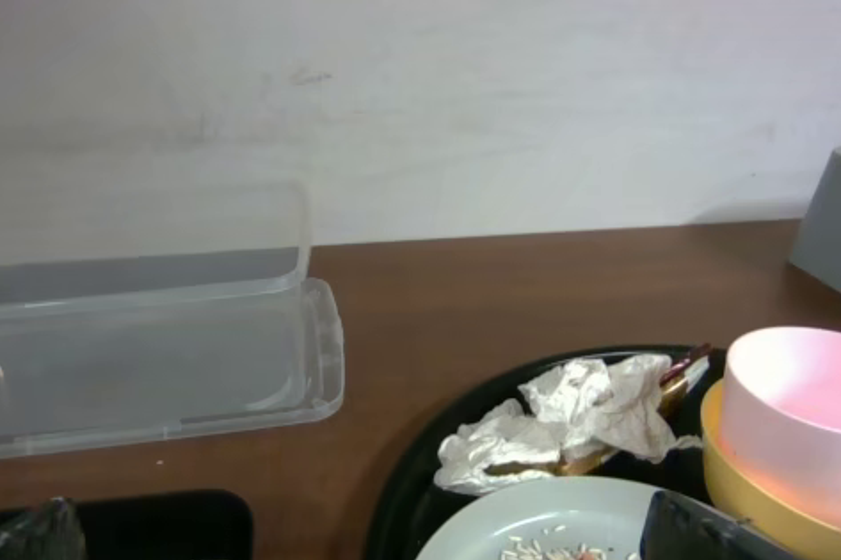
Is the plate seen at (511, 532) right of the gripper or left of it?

My answer: right.

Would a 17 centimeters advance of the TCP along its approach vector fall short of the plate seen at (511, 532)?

No

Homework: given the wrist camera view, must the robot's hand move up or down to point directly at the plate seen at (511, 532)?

Needs to go down.

